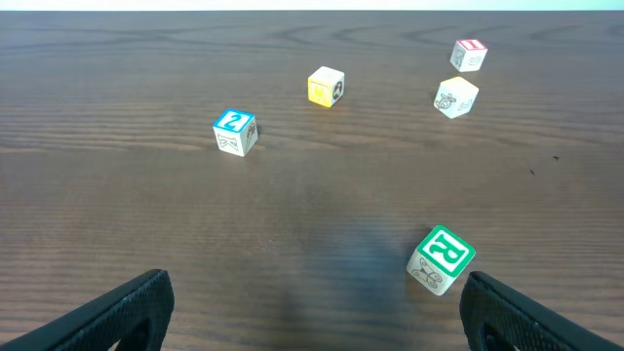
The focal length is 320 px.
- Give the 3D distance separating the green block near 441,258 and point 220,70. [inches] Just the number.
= 13.7
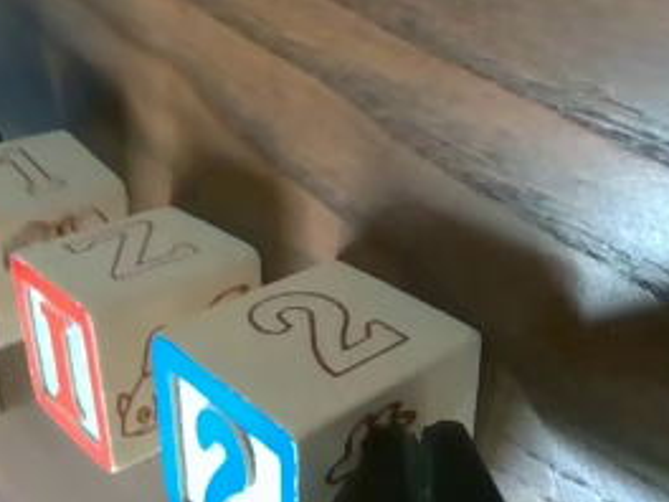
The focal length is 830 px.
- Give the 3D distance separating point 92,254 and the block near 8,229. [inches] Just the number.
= 1.2
